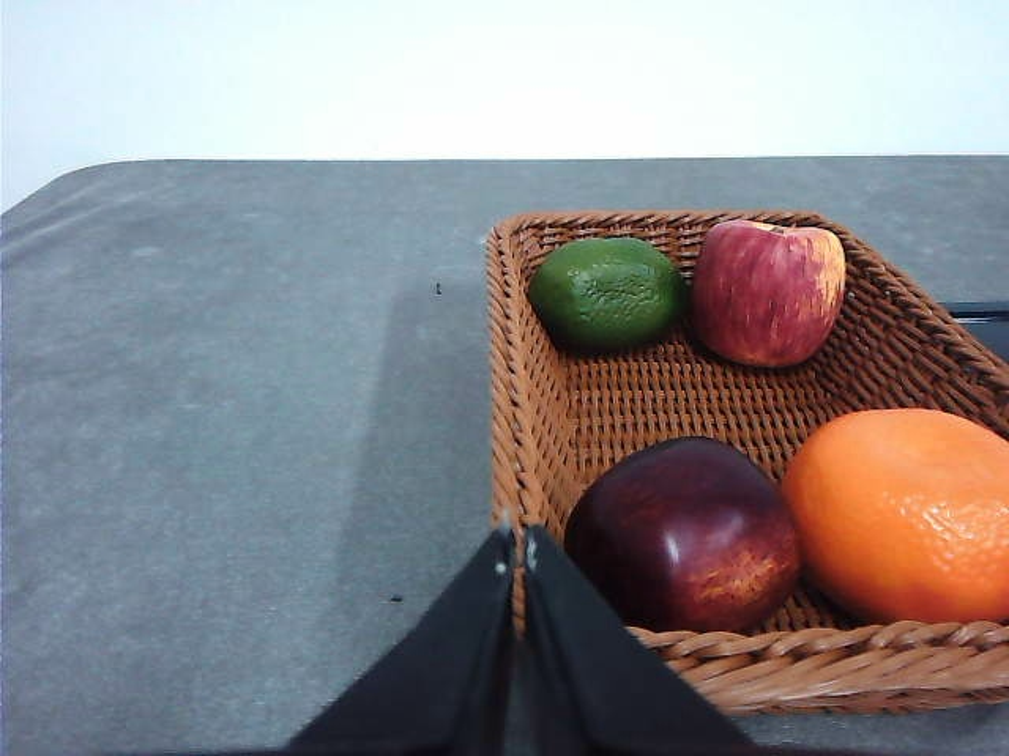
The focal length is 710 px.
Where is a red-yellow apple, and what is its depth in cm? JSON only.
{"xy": [768, 282], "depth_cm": 33.0}
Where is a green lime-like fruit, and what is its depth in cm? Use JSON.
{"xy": [604, 295], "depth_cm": 35.0}
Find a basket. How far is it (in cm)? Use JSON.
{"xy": [573, 416], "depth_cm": 33.4}
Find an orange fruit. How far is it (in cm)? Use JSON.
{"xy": [894, 492], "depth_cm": 21.1}
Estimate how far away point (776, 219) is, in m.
0.405
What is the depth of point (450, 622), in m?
0.092
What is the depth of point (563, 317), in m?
0.354
